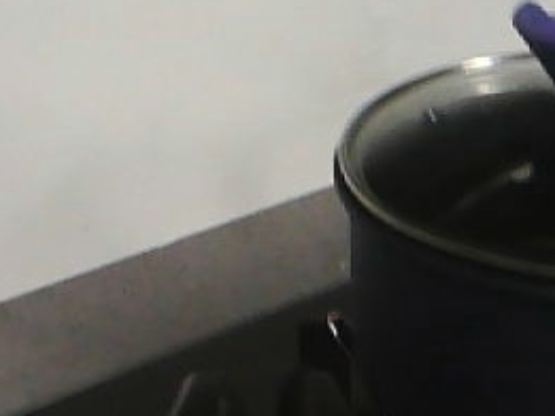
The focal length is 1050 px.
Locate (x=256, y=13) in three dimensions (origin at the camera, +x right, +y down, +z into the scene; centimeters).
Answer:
(-1.1, -10.4, 55.5)

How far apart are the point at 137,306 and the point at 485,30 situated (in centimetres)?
28.3

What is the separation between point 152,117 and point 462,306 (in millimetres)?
292

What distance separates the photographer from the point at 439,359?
0.308 m

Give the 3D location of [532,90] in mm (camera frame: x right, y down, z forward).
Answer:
(88, -41, 362)

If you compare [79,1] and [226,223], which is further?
[226,223]

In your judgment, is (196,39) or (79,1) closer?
(79,1)

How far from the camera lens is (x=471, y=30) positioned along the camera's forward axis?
644 mm

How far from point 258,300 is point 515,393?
0.819 ft

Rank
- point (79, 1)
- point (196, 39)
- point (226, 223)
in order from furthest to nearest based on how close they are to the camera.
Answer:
point (226, 223)
point (196, 39)
point (79, 1)

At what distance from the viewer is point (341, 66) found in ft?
1.972

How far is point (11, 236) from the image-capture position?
1.746ft

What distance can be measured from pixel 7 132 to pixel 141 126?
7.2cm

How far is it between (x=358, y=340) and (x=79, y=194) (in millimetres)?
231

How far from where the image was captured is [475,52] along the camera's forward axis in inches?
25.71

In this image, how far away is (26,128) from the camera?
1.676 ft

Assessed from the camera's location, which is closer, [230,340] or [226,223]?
[230,340]

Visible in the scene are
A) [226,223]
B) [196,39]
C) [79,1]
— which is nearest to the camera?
[79,1]

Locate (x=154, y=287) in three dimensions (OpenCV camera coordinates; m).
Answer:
(-0.064, 0.041, 0.547)

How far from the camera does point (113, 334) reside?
20.25 inches

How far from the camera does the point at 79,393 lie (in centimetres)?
47.3

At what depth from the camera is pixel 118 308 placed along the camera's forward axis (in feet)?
1.752

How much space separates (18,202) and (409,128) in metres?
0.247
